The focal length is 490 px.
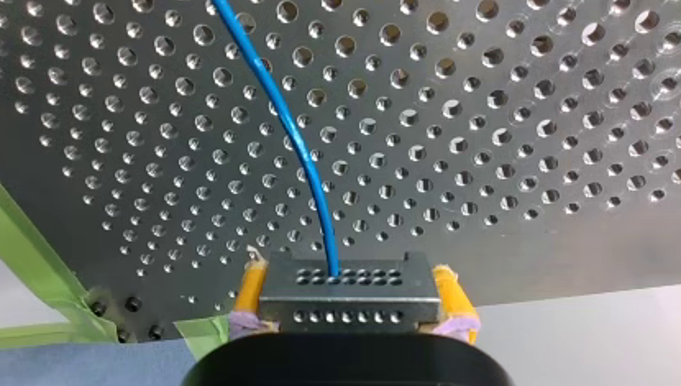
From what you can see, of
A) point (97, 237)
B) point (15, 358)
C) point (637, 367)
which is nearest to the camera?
point (97, 237)

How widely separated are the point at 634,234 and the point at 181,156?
24.4 cm

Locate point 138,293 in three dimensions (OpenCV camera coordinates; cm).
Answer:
(-13.6, 6.8, 33.4)

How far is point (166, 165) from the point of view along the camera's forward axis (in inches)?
10.50

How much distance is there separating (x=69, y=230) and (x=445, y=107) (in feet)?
0.773

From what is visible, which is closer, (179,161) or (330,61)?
(330,61)

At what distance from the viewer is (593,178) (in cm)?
24.4

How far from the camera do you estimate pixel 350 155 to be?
0.822ft

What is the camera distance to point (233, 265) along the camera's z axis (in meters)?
0.308

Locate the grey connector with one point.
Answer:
[350, 298]

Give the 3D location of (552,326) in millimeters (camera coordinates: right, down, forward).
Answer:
(136, 85, 315)

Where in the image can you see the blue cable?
(297, 145)

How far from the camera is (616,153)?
235 millimetres

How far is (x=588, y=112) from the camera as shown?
0.737 feet

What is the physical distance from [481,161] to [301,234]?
4.31 inches

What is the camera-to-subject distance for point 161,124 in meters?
0.252

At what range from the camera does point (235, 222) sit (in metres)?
0.286

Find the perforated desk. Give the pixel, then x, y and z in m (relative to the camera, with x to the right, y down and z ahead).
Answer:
(502,120), at (0.076, -0.034, 0.231)

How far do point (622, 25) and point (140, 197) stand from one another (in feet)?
0.828

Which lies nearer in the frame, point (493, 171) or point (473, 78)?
point (473, 78)
